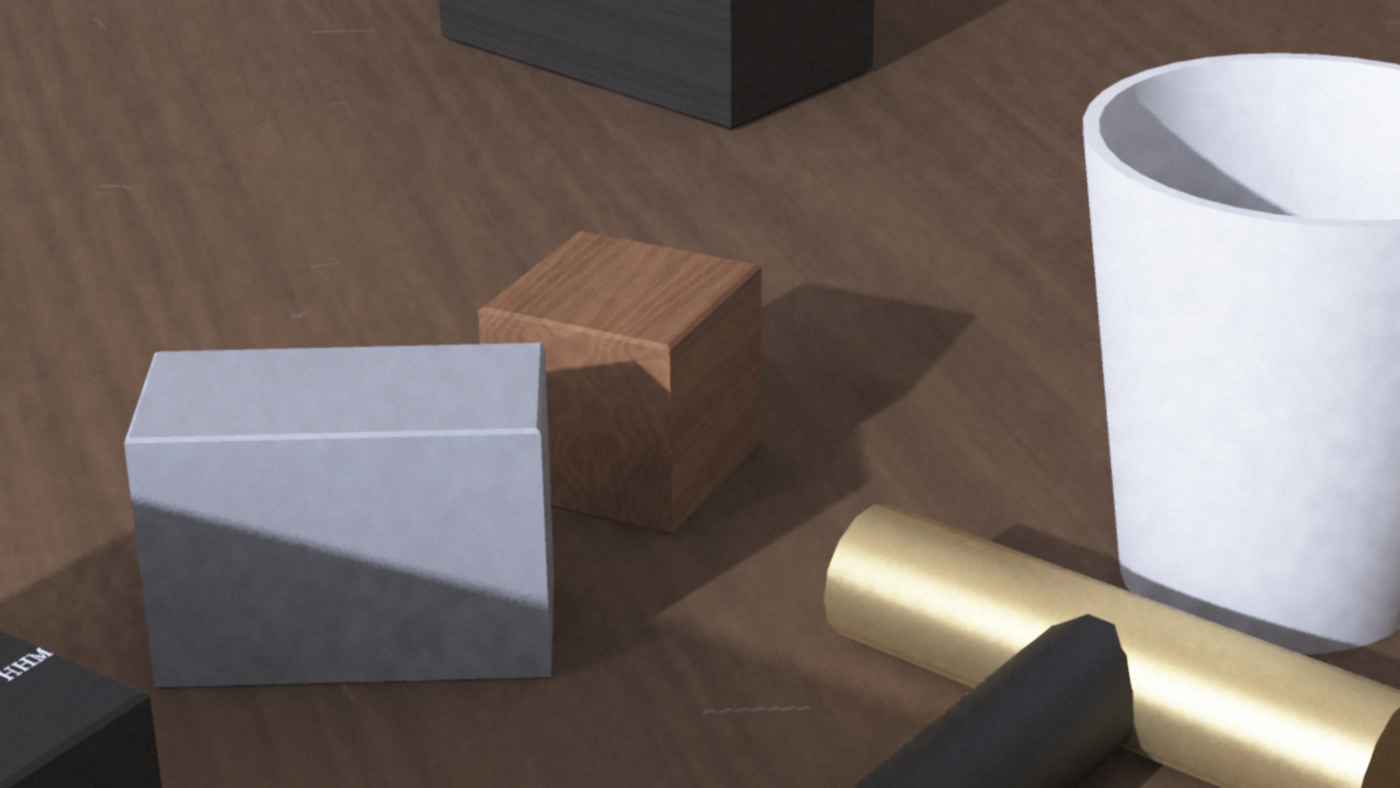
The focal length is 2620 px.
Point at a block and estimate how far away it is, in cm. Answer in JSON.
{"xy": [639, 373], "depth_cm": 53.3}
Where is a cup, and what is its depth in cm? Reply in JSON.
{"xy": [1254, 340], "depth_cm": 46.8}
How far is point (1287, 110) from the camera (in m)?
0.53
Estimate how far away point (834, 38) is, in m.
0.77
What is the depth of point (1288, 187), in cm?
53.3
